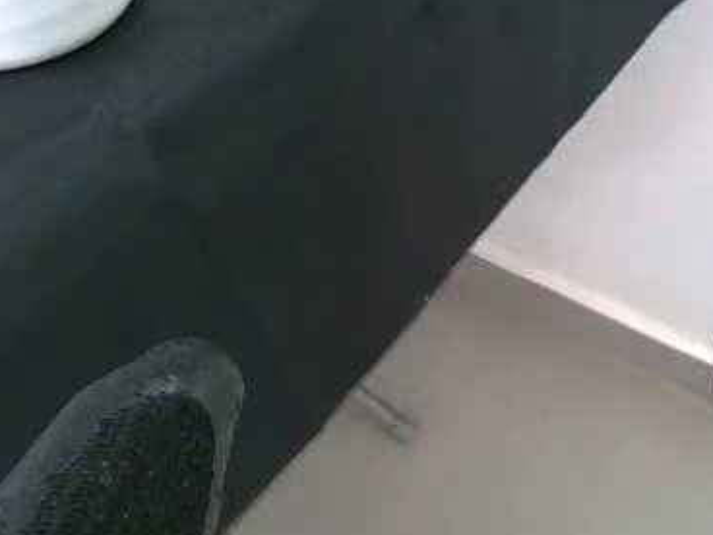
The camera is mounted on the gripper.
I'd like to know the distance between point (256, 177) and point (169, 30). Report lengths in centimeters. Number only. 5.1
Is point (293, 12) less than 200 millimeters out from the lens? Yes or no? No
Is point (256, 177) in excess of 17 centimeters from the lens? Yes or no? Yes
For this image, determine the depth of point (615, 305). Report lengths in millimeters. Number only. 994
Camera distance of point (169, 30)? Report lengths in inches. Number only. 9.6
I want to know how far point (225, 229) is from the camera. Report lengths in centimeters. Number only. 24.2
